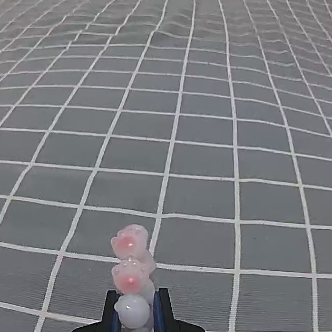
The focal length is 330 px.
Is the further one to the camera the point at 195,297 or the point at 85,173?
the point at 85,173

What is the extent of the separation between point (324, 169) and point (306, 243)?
0.083 metres

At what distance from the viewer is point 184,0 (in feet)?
1.765

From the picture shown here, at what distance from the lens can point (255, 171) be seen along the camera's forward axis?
236mm

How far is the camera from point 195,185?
0.725 feet

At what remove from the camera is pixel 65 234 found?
18.4 cm

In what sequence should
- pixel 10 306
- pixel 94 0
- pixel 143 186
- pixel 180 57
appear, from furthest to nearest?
pixel 94 0
pixel 180 57
pixel 143 186
pixel 10 306

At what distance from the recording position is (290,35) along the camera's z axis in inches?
18.69

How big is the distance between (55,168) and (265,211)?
150 millimetres

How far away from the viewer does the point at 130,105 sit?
0.947ft

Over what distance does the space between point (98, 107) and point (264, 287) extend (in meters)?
0.203

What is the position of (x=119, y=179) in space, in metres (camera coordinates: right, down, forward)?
(-0.032, 0.009, 0.221)

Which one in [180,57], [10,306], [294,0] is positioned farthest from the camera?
[294,0]

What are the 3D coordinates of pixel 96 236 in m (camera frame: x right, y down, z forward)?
(-0.041, 0.041, 0.185)

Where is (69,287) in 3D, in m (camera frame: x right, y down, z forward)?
(-0.051, 0.064, 0.159)

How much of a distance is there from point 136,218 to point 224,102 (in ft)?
0.522

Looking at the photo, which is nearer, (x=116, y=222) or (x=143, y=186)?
(x=116, y=222)

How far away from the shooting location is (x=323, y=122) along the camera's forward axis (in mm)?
301

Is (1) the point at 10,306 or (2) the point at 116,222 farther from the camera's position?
(2) the point at 116,222

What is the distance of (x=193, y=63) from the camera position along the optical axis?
361mm

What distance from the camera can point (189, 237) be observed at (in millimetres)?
189

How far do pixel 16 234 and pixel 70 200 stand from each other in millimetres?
42

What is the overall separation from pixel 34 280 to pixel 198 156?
0.478 ft
